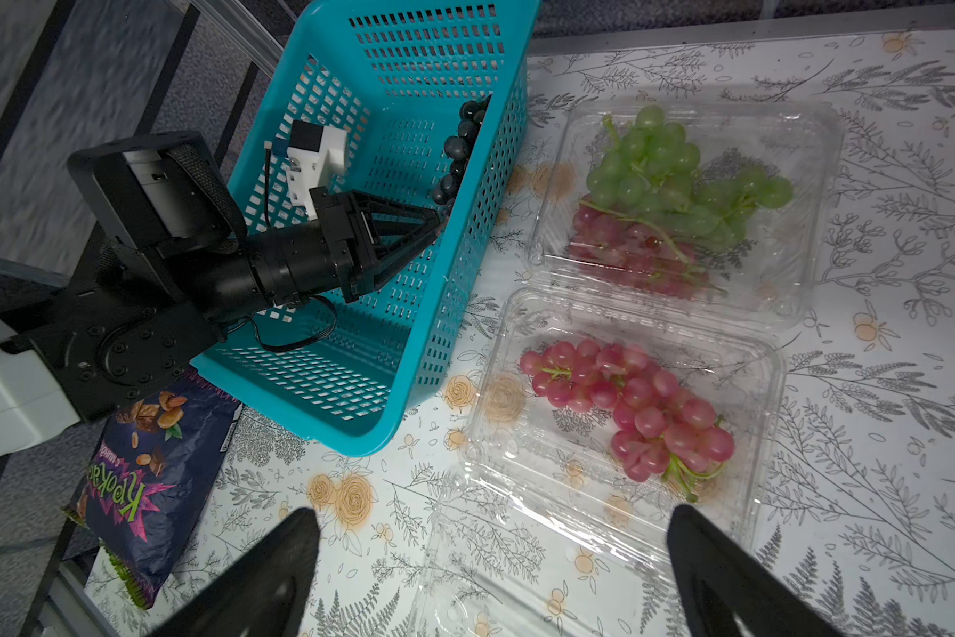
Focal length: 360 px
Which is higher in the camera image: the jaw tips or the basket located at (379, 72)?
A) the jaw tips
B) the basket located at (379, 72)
B) the basket located at (379, 72)

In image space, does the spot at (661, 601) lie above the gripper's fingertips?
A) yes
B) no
B) no

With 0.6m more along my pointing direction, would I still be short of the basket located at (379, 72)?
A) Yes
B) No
B) No

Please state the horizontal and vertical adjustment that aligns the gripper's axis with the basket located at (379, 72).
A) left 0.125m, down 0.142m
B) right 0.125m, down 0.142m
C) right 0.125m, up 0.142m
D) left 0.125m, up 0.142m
D) left 0.125m, up 0.142m

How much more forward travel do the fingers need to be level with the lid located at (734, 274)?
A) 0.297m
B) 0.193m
B) 0.193m

